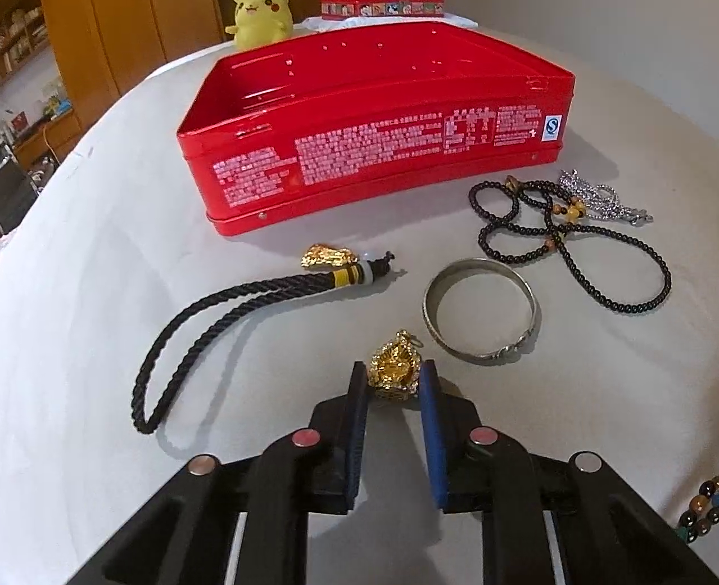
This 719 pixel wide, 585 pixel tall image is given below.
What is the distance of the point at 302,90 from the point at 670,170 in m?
0.378

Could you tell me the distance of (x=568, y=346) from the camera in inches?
4.80

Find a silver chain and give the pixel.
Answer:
[601, 197]

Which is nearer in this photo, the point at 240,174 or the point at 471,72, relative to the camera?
the point at 240,174

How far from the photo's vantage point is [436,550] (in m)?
0.085

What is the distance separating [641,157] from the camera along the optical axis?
0.208m

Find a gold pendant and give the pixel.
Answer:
(394, 371)

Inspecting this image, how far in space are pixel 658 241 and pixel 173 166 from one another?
37.7 cm

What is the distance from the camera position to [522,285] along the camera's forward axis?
14.2 centimetres

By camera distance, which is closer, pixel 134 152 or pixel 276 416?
pixel 276 416

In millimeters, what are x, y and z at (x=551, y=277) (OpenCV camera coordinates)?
(90, -7, 144)

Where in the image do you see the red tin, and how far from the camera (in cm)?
(382, 147), 17.4 cm

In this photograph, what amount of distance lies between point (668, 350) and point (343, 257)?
0.535 ft

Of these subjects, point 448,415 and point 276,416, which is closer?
point 448,415

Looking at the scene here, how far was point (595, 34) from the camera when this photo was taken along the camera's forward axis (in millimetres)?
727

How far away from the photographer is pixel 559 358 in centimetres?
12.0

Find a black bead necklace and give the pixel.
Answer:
(578, 270)

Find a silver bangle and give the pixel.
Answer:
(430, 319)

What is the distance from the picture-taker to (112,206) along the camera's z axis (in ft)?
0.800

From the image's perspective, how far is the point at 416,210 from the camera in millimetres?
184

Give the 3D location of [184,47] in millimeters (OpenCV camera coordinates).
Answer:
(-1081, -1415, 1463)

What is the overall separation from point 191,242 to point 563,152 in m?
0.268

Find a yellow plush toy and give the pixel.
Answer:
(260,14)
